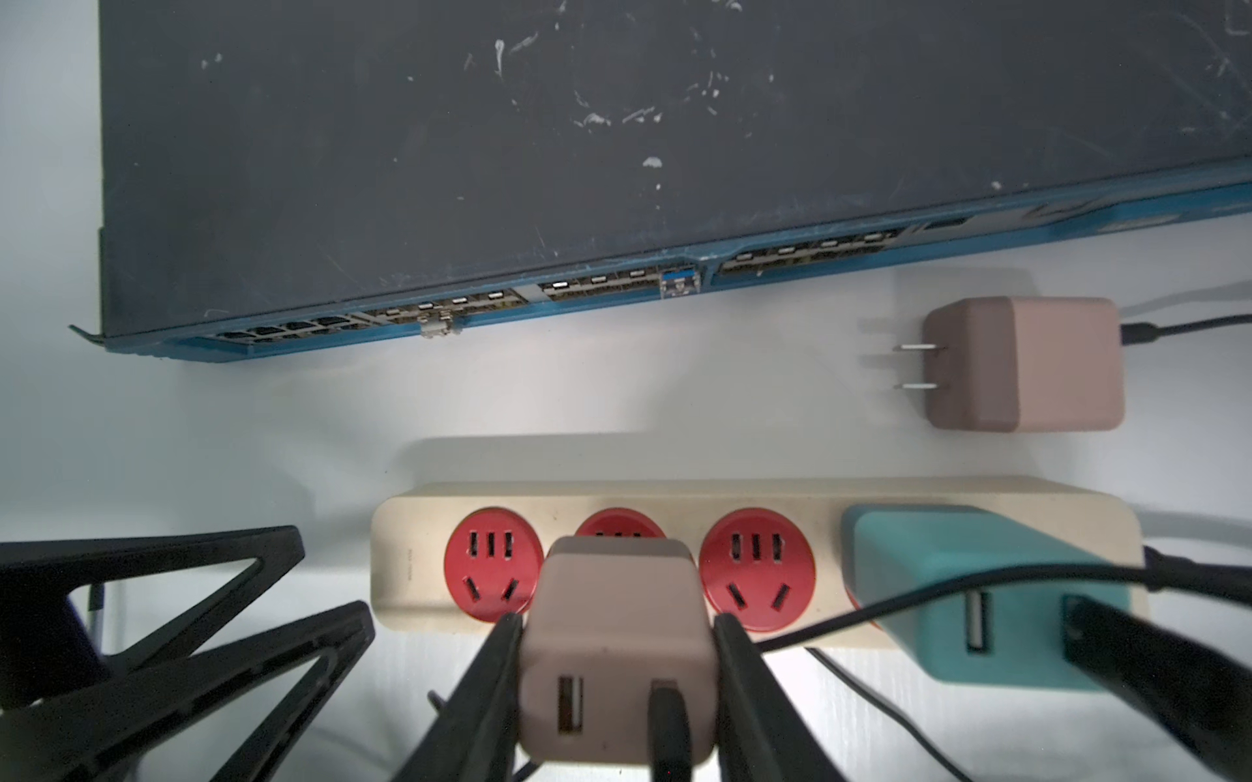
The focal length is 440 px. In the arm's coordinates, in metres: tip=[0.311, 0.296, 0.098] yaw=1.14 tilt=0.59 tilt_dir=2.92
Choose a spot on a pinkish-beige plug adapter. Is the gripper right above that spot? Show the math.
Pinkish-beige plug adapter: at (1019, 356)
Spot straight below the gripper: (618, 635)
Error right in the image ≈ 0.120 m
Error up in the image ≈ 0.064 m
Image right, in the arm's axes = (cos(yaw), sin(yaw)) = (cos(1.14), sin(1.14)) = (0.418, 0.909)
Image up, in the arm's axes = (-sin(yaw), cos(yaw)) = (-0.909, 0.418)
Move = error right · image right + error up · image up = 0.120 · (0.418, 0.909) + 0.064 · (-0.909, 0.418) = (-0.008, 0.136) m
Goal = tip + move = (0.311, 0.296) + (-0.008, 0.136) = (0.303, 0.432) m
Distance to move = √((-0.008)² + 0.136²) = 0.136 m
Lined up (within 0.02 m)? 0.136 ≥ 0.02, so no
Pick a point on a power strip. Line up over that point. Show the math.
Power strip: at (1084, 517)
Spot straight below the gripper: (618, 635)
Error right in the image ≈ 0.136 m
Error up in the image ≈ 0.017 m
Image right, in the arm's axes = (cos(yaw), sin(yaw)) = (cos(1.14), sin(1.14)) = (0.418, 0.909)
Image up, in the arm's axes = (-sin(yaw), cos(yaw)) = (-0.909, 0.418)
Move = error right · image right + error up · image up = 0.136 · (0.418, 0.909) + 0.017 · (-0.909, 0.418) = (0.041, 0.131) m
Goal = tip + move = (0.311, 0.296) + (0.041, 0.131) = (0.352, 0.427) m
Distance to move = √(0.041² + 0.131²) = 0.137 m
Lined up to begin with (within 0.02 m)? 0.137 ≥ 0.02, so no
